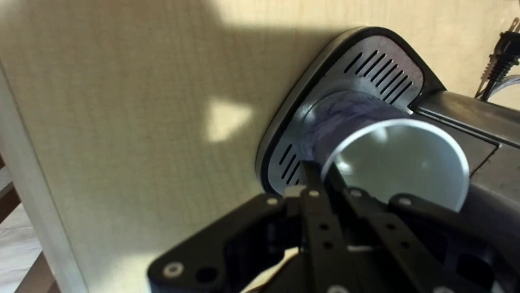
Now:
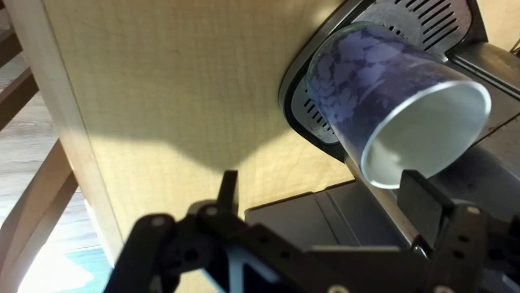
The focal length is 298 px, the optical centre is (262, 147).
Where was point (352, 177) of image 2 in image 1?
hidden
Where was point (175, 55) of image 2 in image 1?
[148, 142]
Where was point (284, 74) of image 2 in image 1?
[258, 145]
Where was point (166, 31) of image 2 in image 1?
[137, 121]
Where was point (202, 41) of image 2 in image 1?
[173, 125]
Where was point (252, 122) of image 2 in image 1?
[234, 196]
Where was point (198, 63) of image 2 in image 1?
[171, 146]
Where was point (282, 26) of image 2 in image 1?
[247, 102]
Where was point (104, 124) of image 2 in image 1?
[81, 218]
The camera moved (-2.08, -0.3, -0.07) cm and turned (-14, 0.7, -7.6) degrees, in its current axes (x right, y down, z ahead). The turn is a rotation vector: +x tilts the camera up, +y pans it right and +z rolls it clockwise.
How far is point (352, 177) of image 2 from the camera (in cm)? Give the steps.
In image 1: hidden, so can't triangulate
Estimated depth ≈ 36.7 cm
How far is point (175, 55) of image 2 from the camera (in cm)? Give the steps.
In image 1: (148, 142)
Lens distortion: small
Without the rotation = (148, 142) rotated by (14, -0.7, 7.6) degrees = (146, 51)
Shift in x = 146 - 175 = -29 px
Pixels from centre = 146 - 262 = -116 px
Depth = (focal length · move right - pixels from centre · move ahead) / shift = (298 · (-2.08) - (-116) · (-0.07)) / (-29) = (-619.84 - 8.12) / (-29) = -627.96 / (-29) = 21.7 cm
